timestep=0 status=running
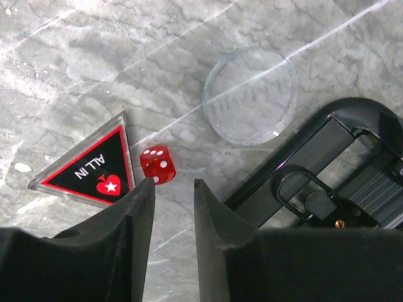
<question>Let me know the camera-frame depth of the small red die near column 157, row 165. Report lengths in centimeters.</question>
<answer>Approx. 16.4 cm</answer>
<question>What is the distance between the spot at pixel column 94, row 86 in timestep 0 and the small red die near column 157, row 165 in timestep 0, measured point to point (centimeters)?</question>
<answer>Approx. 5.8 cm</answer>
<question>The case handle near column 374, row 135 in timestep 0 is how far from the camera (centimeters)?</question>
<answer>Approx. 16.5 cm</answer>
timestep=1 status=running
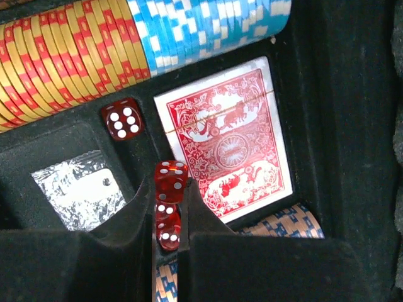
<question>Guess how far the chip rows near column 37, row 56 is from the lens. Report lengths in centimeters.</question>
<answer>Approx. 9.7 cm</answer>
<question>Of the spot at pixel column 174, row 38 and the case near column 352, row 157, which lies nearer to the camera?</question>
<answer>The spot at pixel column 174, row 38</answer>
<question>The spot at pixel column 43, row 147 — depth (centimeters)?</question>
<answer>Approx. 14.3 cm</answer>
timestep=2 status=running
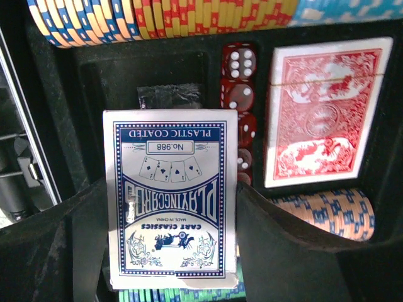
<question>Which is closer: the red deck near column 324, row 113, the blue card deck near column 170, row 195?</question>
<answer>The blue card deck</answer>
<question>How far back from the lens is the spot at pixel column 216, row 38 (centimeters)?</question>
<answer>Approx. 13.9 cm</answer>
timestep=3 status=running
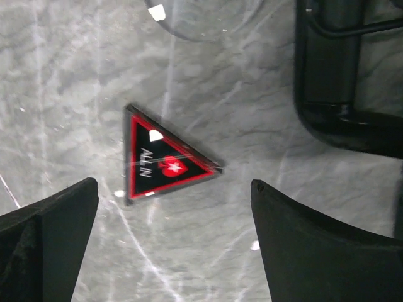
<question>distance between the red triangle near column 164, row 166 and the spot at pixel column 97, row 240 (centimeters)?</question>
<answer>Approx. 9.5 cm</answer>
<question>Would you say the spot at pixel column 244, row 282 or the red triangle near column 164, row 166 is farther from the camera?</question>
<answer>The spot at pixel column 244, row 282</answer>
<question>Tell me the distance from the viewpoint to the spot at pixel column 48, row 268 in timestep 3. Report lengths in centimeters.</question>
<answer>Approx. 9.2 cm</answer>
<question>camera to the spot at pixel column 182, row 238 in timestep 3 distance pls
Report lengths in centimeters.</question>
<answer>Approx. 20.4 cm</answer>
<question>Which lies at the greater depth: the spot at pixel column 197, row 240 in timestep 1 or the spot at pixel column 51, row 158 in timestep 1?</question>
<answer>The spot at pixel column 51, row 158 in timestep 1</answer>
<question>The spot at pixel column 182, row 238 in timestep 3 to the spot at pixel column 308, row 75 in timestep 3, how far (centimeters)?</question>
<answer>Approx. 14.1 cm</answer>
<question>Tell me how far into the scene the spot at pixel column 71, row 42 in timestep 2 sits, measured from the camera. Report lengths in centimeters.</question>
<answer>Approx. 11.8 cm</answer>
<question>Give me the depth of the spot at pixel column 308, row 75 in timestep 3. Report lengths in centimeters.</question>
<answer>Approx. 13.1 cm</answer>
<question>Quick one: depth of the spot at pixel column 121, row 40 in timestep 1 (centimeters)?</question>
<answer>Approx. 10.4 cm</answer>
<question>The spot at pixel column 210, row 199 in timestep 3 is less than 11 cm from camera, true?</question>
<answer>Nope</answer>
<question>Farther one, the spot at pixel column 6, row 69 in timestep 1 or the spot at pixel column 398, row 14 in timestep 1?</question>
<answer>The spot at pixel column 398, row 14 in timestep 1</answer>
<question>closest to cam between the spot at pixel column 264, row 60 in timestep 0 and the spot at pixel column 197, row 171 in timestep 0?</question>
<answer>The spot at pixel column 264, row 60 in timestep 0</answer>
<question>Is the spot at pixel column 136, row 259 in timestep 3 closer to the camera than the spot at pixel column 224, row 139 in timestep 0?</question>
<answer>Nope</answer>
